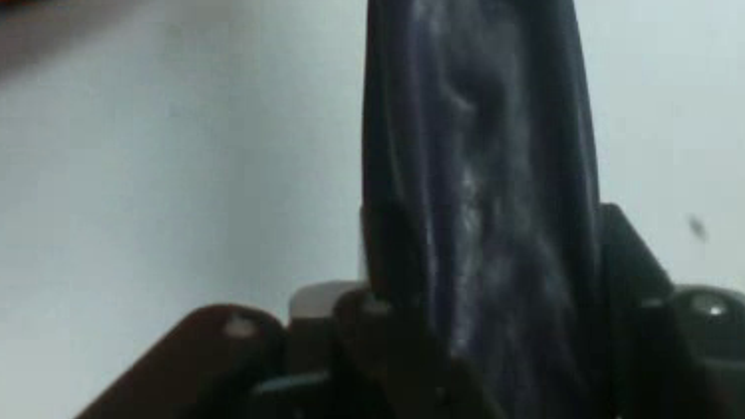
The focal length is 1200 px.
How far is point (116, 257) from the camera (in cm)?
30.7
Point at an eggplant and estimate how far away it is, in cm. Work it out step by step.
Position in the image: (479, 153)
Edges: (369, 25), (573, 8)
Size in pixels = √((573 − 369)² + (25 − 8)²) = 205 px
True size ≈ 3.0 cm
Distance = focal length × true size / size in pixels = 1200 × 3.0 / 205 = 17.6 cm
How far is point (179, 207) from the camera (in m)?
0.310
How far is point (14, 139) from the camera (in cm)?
31.7
